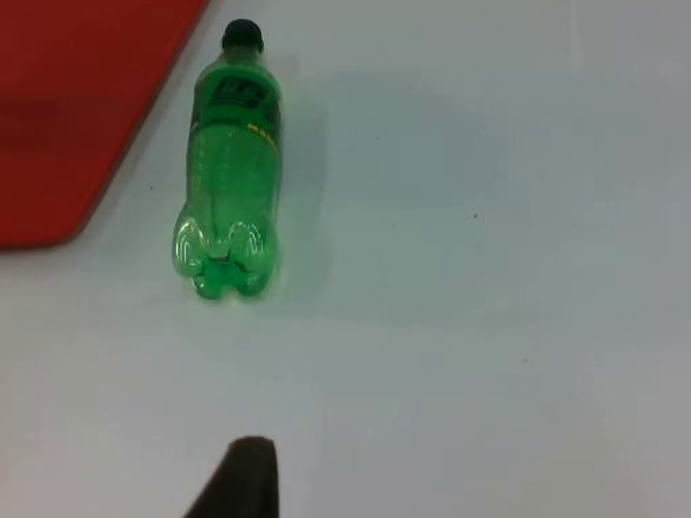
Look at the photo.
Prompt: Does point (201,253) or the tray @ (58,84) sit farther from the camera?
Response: the tray @ (58,84)

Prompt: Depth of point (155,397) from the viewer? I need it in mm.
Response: 450 mm

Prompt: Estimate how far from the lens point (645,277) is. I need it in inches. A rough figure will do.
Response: 19 in

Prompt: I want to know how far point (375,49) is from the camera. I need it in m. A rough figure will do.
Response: 0.65 m

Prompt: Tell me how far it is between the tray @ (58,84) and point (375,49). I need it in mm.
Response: 249 mm

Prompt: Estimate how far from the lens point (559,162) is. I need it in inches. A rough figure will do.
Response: 22 in

